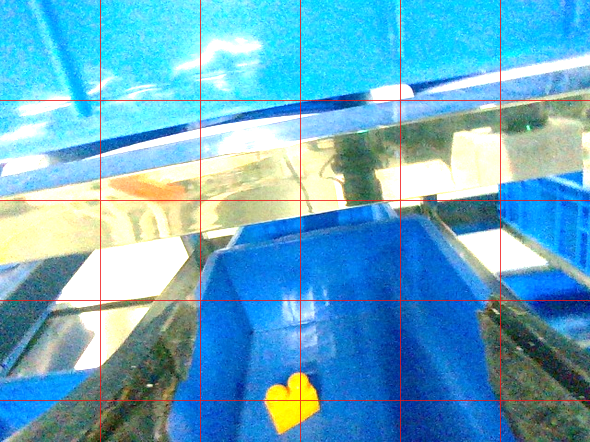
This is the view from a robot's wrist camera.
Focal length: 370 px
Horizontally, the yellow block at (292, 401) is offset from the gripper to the left.
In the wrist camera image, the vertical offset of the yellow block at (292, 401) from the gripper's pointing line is 35.9 centimeters down.
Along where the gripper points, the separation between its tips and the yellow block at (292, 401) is 21.9 centimeters.
